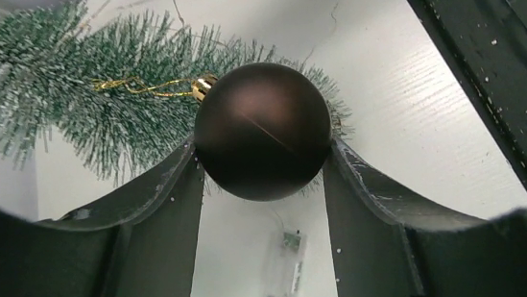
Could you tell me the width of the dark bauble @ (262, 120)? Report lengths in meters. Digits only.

0.047

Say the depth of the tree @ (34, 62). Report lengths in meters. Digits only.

0.196

